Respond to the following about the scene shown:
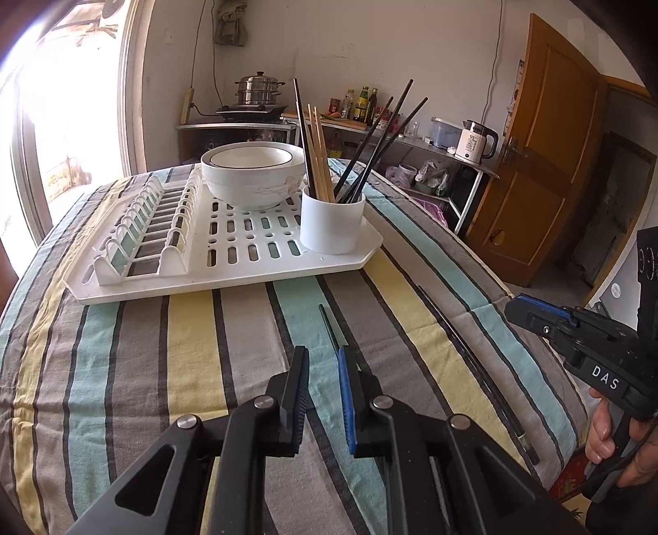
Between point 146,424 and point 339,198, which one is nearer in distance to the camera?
point 146,424

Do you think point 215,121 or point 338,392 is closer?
point 338,392

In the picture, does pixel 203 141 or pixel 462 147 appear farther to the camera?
pixel 203 141

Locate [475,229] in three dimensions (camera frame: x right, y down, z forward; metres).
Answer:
(0.959, -0.373, 1.386)

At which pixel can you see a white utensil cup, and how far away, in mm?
(332, 220), 246 mm

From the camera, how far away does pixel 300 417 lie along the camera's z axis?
79 mm

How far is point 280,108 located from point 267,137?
23.0 cm

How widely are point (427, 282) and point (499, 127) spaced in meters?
1.811

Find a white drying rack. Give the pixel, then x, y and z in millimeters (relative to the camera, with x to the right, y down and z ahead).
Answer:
(230, 263), at (-99, -25, 249)

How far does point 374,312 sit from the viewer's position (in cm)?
23.9

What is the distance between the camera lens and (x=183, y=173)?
43.4 centimetres

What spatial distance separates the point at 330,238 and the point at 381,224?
0.144m

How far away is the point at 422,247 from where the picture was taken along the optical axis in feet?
1.132

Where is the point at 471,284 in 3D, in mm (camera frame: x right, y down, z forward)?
(196, -4, 300)

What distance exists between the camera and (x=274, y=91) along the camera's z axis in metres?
1.128

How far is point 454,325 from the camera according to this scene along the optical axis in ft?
0.793

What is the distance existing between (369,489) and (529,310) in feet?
0.538

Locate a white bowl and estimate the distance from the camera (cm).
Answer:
(252, 173), 26.3 cm

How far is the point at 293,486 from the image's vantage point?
0.120 m

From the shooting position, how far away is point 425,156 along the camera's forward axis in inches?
56.28
